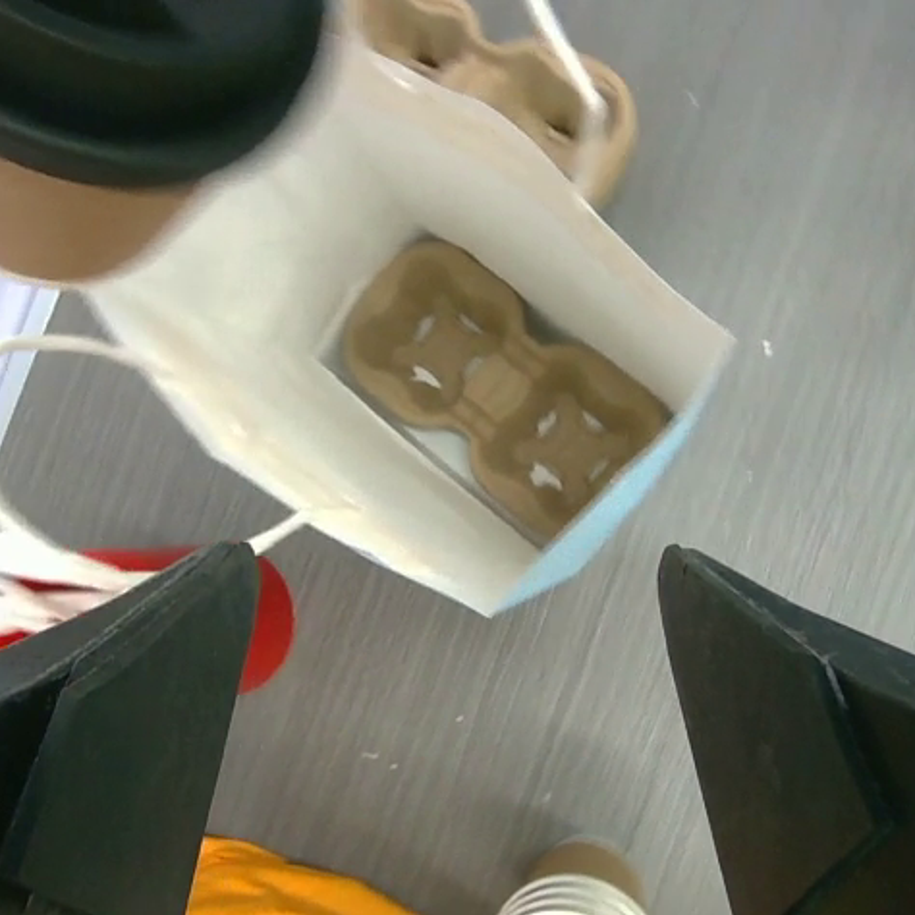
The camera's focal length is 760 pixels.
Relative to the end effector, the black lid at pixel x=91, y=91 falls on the left.
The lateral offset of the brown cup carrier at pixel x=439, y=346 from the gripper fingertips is 0.017 metres left.
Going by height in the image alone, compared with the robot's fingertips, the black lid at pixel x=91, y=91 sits higher.
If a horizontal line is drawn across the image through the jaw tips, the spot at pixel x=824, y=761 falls below it.
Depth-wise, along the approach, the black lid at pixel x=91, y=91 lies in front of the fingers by 0.039 metres.
